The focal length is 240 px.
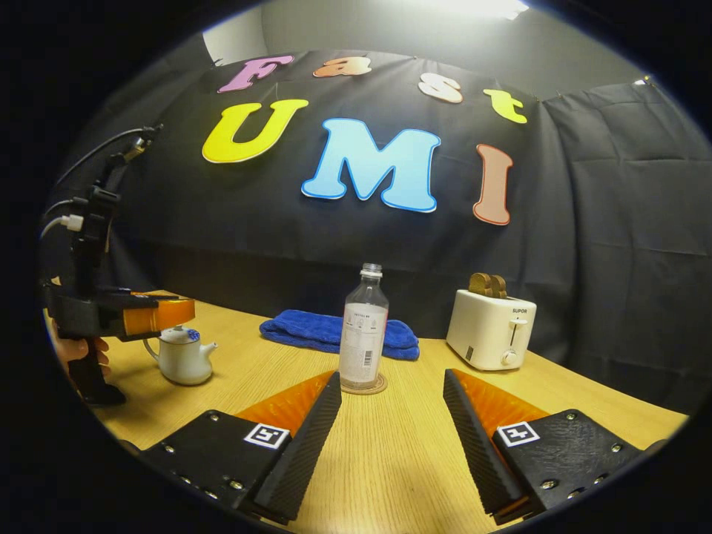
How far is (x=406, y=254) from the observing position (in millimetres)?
589

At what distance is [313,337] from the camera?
1.417 feet

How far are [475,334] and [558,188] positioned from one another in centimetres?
69.0

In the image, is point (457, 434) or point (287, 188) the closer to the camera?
point (457, 434)

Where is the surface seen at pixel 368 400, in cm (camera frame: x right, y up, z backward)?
(1.0, -20.0, -26.9)

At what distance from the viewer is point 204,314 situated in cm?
50.4

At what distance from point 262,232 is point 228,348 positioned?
33.9 cm

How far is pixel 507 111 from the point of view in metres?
0.62

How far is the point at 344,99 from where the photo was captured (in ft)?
1.98

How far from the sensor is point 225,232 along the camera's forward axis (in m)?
0.57

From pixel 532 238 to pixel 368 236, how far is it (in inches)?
20.75

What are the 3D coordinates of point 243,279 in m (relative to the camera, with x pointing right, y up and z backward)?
(-0.305, -0.035, -0.587)

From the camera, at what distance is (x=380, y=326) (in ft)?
0.97

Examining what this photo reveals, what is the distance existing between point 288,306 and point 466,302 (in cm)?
43.4

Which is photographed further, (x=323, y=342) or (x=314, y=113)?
(x=314, y=113)

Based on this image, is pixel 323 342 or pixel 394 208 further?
pixel 394 208

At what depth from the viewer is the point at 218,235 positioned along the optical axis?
1.890 ft
